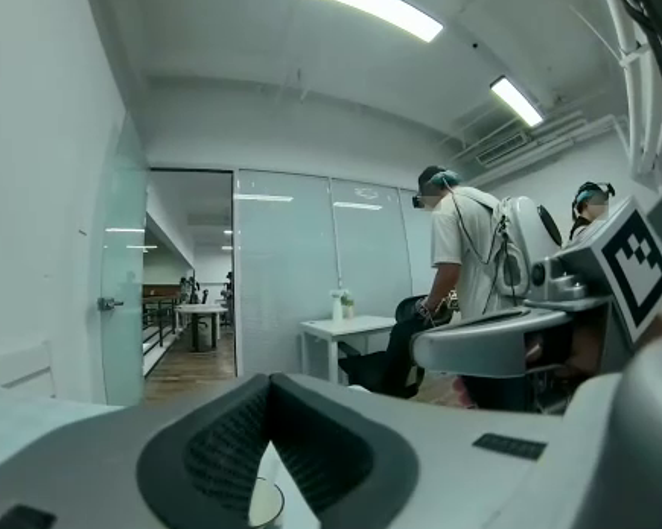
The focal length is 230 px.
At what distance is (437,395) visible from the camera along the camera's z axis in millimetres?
2014

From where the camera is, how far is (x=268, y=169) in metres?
2.264

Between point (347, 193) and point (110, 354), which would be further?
point (347, 193)

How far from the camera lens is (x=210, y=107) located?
2033 mm

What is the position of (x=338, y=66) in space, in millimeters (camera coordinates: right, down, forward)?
(206, -2205, 2128)

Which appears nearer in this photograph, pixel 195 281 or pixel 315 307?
pixel 315 307

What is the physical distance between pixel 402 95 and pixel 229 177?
98.67 inches

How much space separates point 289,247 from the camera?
227.6cm

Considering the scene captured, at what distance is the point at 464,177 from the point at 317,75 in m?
3.540

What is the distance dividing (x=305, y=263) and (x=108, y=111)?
6.905 feet

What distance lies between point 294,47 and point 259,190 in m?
1.574

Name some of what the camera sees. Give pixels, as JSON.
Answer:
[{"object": "cup", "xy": [265, 502]}]

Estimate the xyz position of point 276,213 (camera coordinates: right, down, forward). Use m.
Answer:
(-0.544, -0.524, 2.253)

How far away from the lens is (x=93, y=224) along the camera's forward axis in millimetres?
859

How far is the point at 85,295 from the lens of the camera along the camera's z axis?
31.05 inches

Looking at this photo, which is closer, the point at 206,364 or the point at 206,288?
the point at 206,364

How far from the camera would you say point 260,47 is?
5.585 feet

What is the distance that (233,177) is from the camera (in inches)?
81.66
